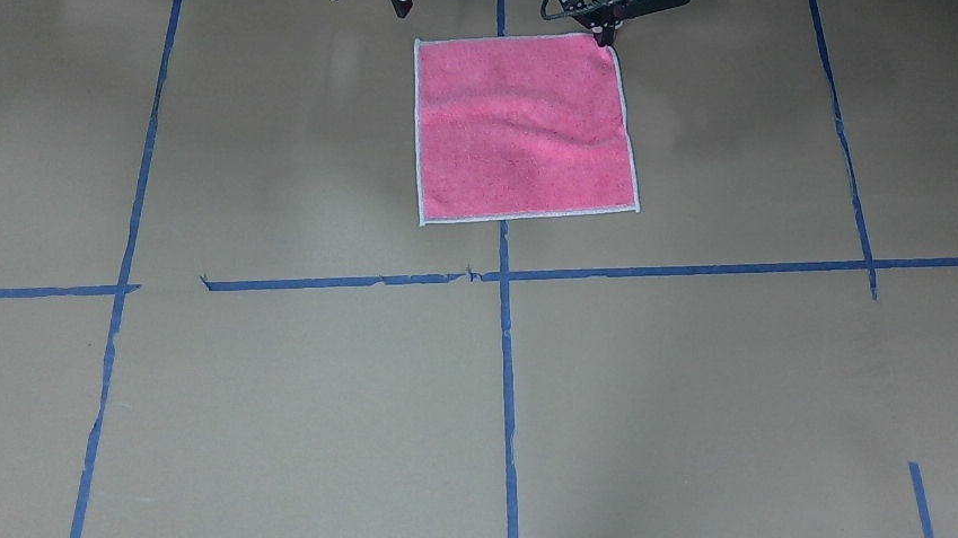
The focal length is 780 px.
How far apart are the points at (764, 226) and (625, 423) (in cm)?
27.0
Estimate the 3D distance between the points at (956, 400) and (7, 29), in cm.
114.9
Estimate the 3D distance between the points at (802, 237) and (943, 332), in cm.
17.4
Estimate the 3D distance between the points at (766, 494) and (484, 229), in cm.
39.1
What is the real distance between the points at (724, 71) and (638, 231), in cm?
24.5
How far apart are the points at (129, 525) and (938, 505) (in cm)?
76.8
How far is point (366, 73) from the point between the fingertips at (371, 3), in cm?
13.1
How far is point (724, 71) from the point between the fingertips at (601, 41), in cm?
15.6
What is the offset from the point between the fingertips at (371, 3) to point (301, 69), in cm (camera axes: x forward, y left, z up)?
11.1, 11.0, -5.2
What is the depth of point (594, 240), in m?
0.853
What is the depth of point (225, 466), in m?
0.749
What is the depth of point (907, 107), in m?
0.943
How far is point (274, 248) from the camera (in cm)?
84.0
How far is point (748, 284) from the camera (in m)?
0.844
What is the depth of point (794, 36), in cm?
97.5
